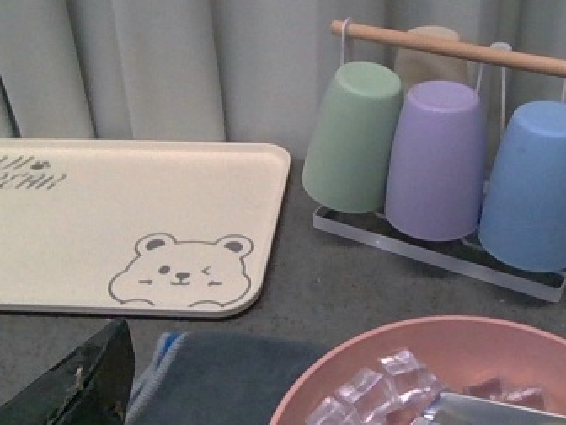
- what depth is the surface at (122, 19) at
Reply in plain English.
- Its depth is about 0.660 meters.
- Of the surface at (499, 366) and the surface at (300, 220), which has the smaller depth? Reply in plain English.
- Should be the surface at (499, 366).
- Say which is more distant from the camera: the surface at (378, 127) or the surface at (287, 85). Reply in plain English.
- The surface at (287, 85) lies farther out.
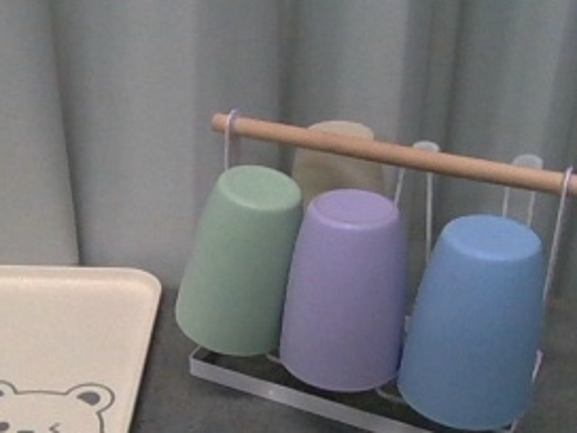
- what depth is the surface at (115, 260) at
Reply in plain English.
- Its depth is about 0.741 meters.
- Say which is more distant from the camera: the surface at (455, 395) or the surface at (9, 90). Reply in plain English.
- The surface at (9, 90) lies farther out.
